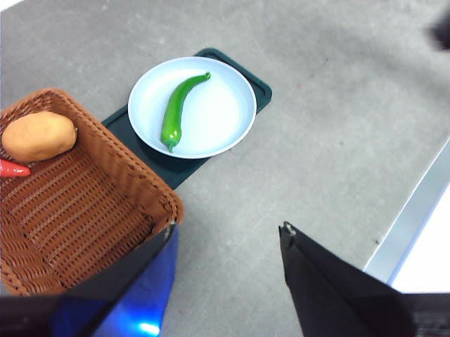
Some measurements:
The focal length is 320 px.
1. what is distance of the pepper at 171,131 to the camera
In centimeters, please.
47.7 cm
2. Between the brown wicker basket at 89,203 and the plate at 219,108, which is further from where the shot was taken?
the plate
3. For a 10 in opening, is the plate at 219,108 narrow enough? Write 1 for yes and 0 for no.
1
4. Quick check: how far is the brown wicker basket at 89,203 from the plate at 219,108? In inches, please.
9.8 in
